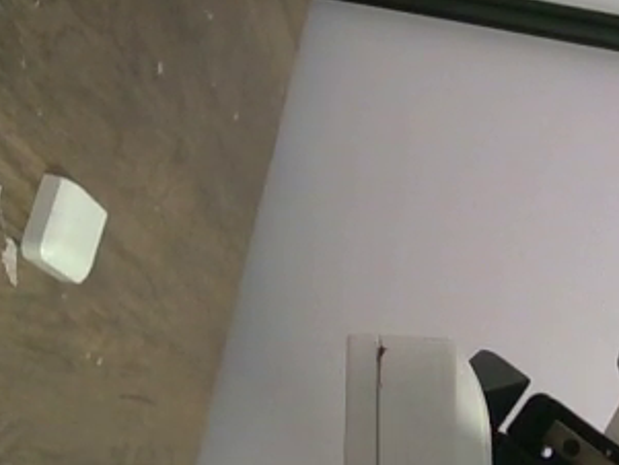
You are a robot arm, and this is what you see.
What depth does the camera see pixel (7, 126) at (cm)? About 32.8 centimeters
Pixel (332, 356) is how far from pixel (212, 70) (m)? About 0.330 meters
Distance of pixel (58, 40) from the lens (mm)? About 354 millimeters
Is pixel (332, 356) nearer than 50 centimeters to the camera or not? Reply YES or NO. NO
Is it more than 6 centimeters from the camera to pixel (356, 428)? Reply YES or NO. YES
